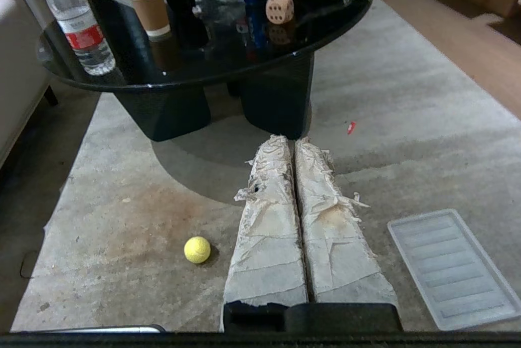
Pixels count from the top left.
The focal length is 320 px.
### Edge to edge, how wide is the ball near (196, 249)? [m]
around 0.069 m

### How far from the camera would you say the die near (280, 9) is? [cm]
around 72.1 cm

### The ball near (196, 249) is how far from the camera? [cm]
around 80.2 cm

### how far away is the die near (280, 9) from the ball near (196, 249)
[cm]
around 59.8 cm

